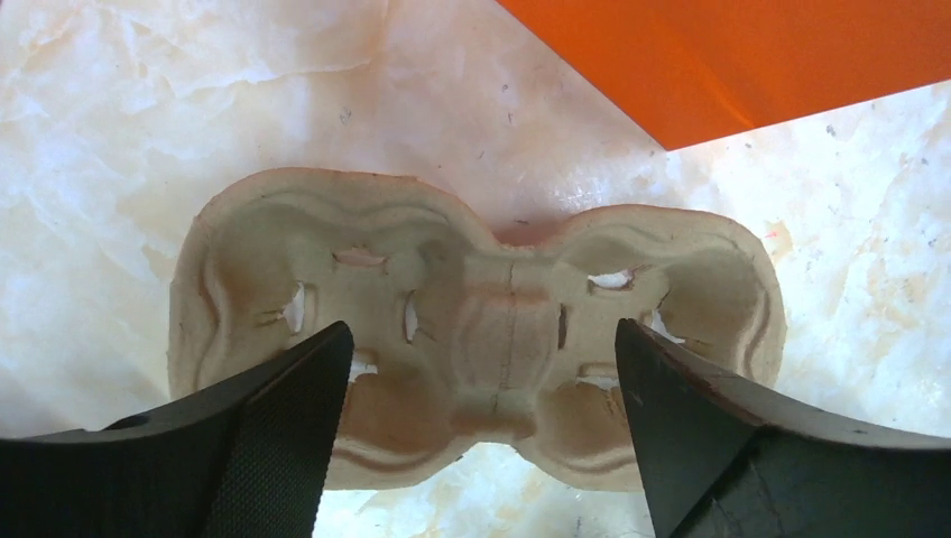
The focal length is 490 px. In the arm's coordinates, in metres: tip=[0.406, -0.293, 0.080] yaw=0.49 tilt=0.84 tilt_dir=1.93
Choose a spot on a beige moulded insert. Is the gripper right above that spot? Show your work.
Beige moulded insert: pixel (480, 316)
Where the gripper would land: (476, 324)
Gap right in the image ≈ 0.001 m
Gap up in the image ≈ 0.002 m
Image right, in the arm's axes = (cos(yaw), sin(yaw)) = (cos(0.49), sin(0.49)) = (0.882, 0.471)
Image up, in the arm's axes = (-sin(yaw), cos(yaw)) = (-0.471, 0.882)
Move = gap right · image right + gap up · image up = 0.001 · (0.882, 0.471) + 0.002 · (-0.471, 0.882) = (0.000, 0.002) m
New position = tip + move = (0.406, -0.293) + (0.000, 0.002) = (0.406, -0.291) m
Distance to move = √(0.000² + 0.002²) = 0.002 m
Lined up (within 0.02 m)? 0.002 < 0.02, so yes
